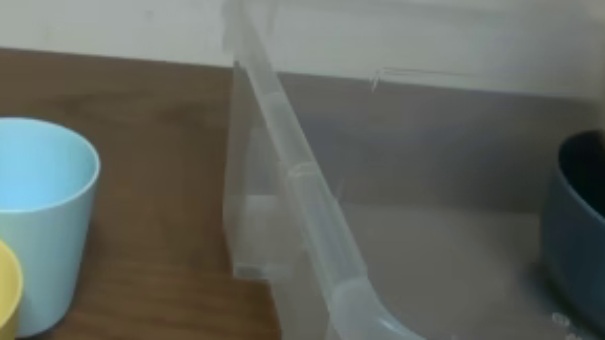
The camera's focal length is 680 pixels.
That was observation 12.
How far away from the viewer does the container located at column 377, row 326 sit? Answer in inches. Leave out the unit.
6.7
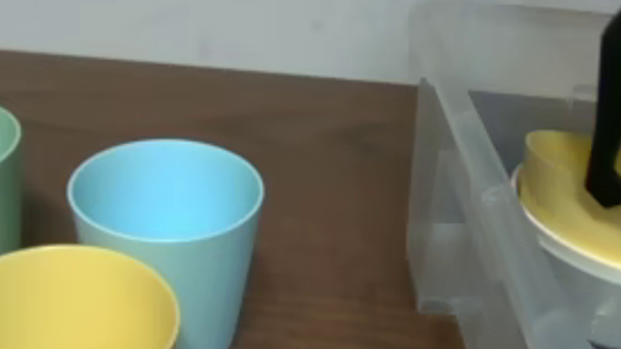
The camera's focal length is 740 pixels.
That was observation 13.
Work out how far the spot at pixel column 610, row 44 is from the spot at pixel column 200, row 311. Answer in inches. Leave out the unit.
7.6
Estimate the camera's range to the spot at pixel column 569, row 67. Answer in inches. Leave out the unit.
15.1
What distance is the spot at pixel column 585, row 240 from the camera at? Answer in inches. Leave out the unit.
12.6
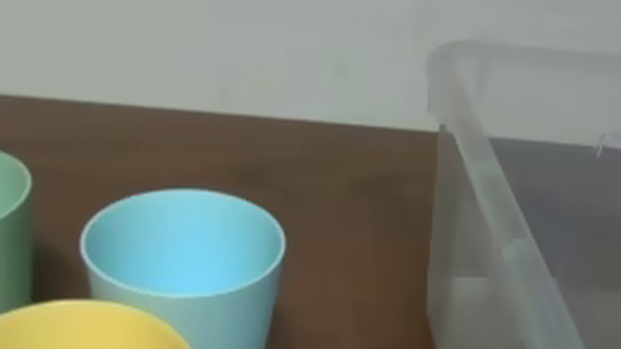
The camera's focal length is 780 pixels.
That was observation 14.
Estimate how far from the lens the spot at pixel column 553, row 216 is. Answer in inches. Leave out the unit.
16.1
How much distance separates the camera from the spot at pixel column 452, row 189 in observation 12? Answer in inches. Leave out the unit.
18.5
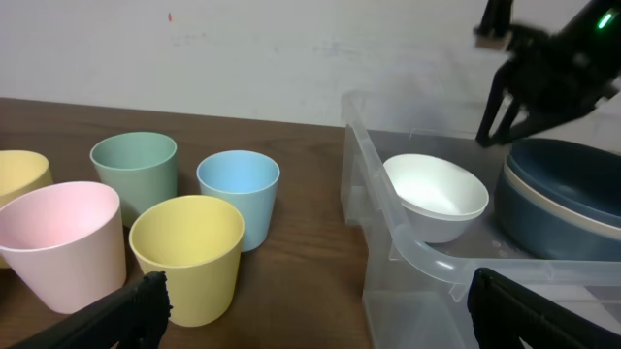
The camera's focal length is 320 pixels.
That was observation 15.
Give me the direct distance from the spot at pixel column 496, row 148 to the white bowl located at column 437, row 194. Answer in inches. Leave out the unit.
4.2
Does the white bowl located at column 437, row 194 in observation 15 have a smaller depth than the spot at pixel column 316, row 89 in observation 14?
Yes.
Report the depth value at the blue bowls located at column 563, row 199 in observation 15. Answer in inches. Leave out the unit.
11.7
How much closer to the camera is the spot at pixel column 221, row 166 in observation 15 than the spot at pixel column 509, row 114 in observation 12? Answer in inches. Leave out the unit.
5.0
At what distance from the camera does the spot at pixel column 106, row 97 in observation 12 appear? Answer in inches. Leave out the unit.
20.9
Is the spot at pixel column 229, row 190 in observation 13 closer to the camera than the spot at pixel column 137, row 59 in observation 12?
Yes.
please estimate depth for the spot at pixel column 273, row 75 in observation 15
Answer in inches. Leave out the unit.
22.3
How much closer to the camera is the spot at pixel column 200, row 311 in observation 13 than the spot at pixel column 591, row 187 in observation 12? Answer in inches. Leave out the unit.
4.0
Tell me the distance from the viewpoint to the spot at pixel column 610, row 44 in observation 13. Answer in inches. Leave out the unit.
11.0
